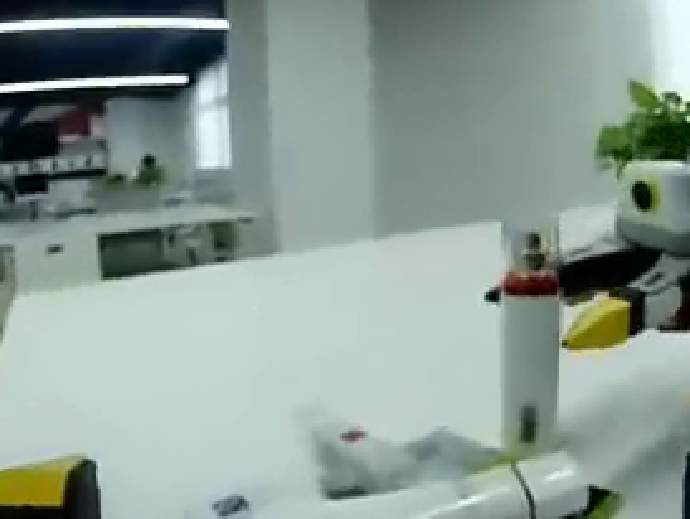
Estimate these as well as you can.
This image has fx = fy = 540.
lens-to-surface at (x=185, y=44) distance - 5.1 metres.
farther from viewpoint the surface at (x=582, y=270) vs the surface at (x=298, y=293) - The surface at (x=298, y=293).
camera range to the surface at (x=457, y=323) - 0.6 metres.
nearer of the surface at (x=137, y=84) and the surface at (x=474, y=129) - The surface at (x=474, y=129).
Euclidean the surface at (x=457, y=323)–the surface at (x=185, y=44) - 5.4 metres.
estimated depth of the surface at (x=298, y=66) - 2.9 metres.
